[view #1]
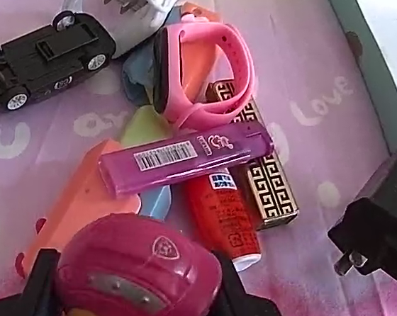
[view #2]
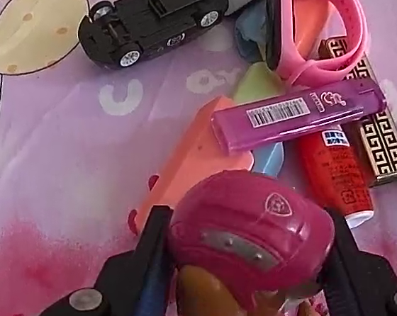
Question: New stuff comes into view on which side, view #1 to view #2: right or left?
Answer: Left.

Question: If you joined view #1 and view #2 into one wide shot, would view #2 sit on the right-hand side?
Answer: No.

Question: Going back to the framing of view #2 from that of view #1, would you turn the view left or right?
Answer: Left.

